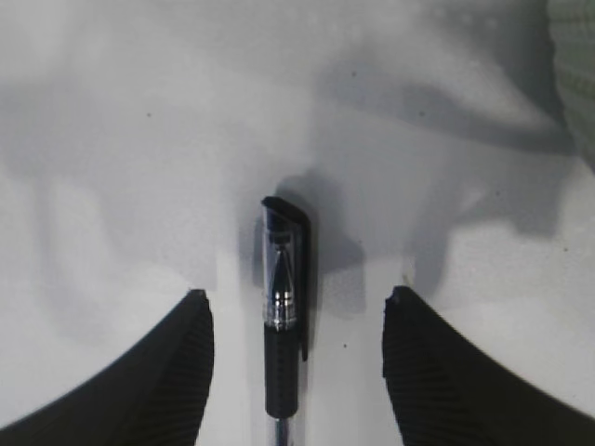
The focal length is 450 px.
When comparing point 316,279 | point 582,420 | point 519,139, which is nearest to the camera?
point 582,420

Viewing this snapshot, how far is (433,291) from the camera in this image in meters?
0.13

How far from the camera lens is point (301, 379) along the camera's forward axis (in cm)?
14.5

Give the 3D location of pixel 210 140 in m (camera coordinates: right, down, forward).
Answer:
(-0.025, -0.018, 0.127)

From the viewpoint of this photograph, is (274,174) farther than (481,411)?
Yes

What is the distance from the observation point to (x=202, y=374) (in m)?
0.11

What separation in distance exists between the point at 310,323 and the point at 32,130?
100 millimetres

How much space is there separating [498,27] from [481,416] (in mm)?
86

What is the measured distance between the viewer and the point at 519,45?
108 millimetres

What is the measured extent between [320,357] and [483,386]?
7.4 centimetres

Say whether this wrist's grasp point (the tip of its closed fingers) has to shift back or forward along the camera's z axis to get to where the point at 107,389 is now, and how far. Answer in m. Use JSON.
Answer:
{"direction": "back", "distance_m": 0.048}

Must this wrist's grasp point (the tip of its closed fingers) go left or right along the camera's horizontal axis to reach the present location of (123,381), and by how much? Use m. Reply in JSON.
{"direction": "left", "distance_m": 0.028}

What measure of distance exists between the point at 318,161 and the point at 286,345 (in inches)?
2.13

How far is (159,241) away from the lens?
0.14m

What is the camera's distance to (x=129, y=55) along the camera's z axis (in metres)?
0.12

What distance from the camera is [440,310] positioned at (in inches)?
5.16

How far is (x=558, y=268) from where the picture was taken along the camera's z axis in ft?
0.40

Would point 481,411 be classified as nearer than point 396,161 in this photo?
Yes

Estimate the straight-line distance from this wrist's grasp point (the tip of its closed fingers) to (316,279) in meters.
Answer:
0.01

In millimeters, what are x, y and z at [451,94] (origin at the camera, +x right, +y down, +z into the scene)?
(38, -28, 113)

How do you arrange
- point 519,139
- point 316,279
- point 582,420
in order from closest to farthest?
point 582,420 < point 519,139 < point 316,279

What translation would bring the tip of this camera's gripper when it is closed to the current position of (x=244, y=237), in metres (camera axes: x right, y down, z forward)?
(-0.015, -0.016, 0.013)

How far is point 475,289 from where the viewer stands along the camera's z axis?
12.7 centimetres

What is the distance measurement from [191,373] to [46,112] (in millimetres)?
87

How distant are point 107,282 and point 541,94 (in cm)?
13.5

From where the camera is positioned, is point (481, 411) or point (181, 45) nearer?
point (481, 411)

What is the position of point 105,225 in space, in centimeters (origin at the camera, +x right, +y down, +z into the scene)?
(-5.9, 0.6, 14.0)
